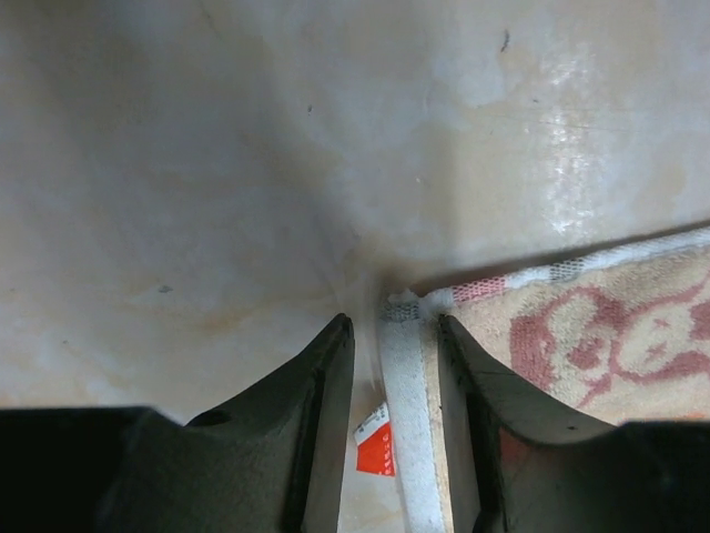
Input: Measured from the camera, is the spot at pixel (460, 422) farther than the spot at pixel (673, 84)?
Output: no
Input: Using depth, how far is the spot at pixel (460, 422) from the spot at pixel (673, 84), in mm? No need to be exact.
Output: 110 millimetres
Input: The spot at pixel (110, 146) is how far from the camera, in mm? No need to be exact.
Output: 128 millimetres
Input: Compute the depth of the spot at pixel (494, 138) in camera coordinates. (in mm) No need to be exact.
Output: 130 millimetres
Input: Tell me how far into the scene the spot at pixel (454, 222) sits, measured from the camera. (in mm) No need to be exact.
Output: 141 millimetres
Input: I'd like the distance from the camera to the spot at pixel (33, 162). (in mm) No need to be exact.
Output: 129 millimetres
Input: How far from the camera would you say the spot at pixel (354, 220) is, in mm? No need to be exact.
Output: 139 millimetres
